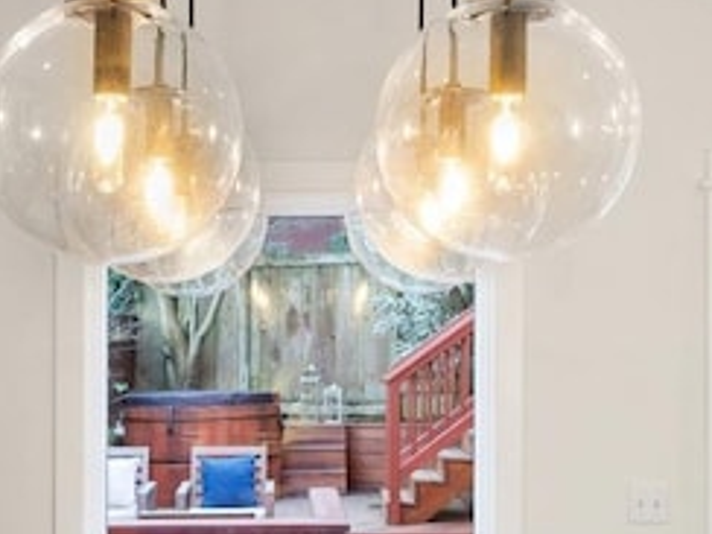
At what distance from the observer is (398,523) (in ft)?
19.9

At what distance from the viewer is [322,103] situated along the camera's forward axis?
124 inches

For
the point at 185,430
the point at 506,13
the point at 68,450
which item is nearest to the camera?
the point at 506,13

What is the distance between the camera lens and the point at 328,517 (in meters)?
4.27

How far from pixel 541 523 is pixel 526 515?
50 millimetres

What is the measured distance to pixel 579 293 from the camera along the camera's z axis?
123 inches

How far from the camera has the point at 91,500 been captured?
3.06 meters

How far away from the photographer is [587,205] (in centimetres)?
131

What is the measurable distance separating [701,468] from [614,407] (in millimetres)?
301

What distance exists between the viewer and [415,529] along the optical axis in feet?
19.6

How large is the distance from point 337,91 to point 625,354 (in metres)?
1.11

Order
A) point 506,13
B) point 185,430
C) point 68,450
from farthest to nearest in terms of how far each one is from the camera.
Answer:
point 185,430
point 68,450
point 506,13

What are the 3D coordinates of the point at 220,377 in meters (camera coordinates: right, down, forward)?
(-0.78, 0.64, 6.23)

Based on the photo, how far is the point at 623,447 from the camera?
10.2 feet

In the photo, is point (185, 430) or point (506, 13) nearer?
point (506, 13)

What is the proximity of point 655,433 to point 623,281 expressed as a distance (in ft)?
1.45

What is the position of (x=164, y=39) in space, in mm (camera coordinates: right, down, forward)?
(-230, -270, 1324)

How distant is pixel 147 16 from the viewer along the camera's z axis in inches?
50.0

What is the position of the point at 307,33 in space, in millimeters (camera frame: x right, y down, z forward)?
(-140, -660, 3170)

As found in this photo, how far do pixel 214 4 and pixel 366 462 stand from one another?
3697mm

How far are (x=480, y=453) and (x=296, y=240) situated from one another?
2981 mm

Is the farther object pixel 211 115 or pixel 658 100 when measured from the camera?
pixel 658 100
